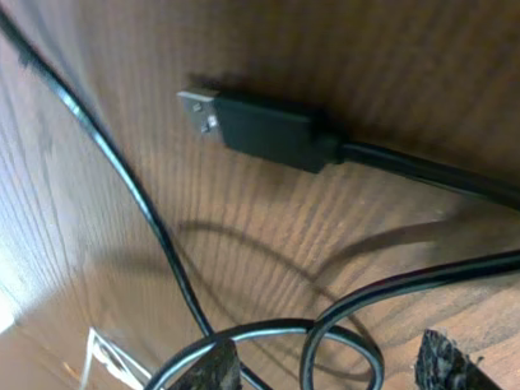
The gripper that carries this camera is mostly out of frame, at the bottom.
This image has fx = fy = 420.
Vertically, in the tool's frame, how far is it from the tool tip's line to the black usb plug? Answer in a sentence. Offset is 0.052 m up.
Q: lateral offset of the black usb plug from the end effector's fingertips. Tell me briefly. From here, 0.012 m left.
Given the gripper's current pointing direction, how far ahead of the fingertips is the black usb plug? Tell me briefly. Estimated 0.024 m.
